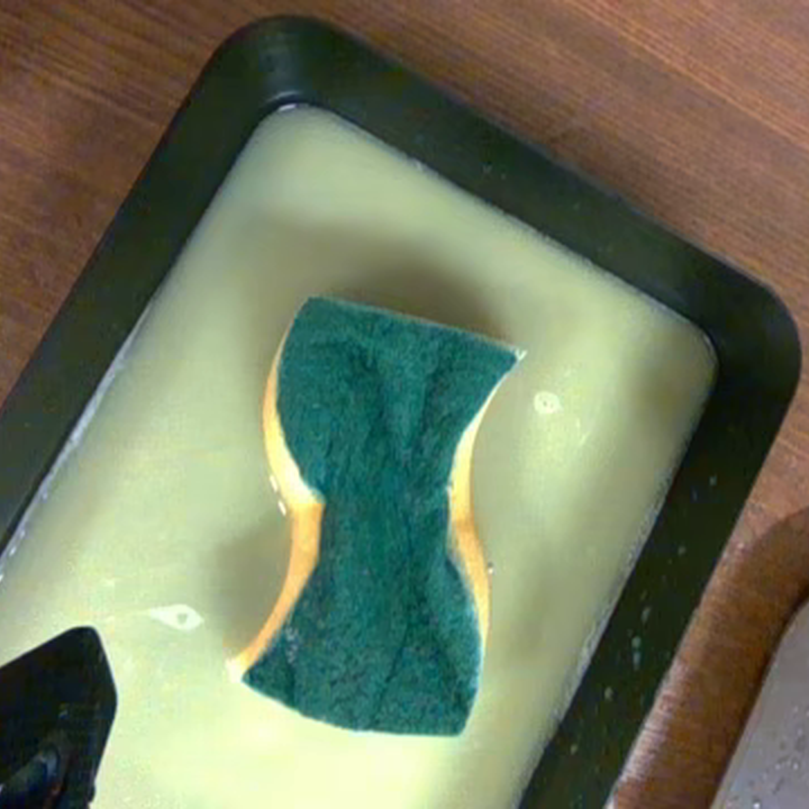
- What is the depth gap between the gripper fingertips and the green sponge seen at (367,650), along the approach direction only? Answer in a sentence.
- The forward distance from the fingertips along the gripper's axis to the green sponge seen at (367,650) is 8.0 cm.
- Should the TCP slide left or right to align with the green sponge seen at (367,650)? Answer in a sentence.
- To line up with the green sponge seen at (367,650), the gripper must shift left.
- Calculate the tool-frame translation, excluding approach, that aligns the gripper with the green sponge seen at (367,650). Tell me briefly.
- It's 2.9 cm left and 7.7 cm down.
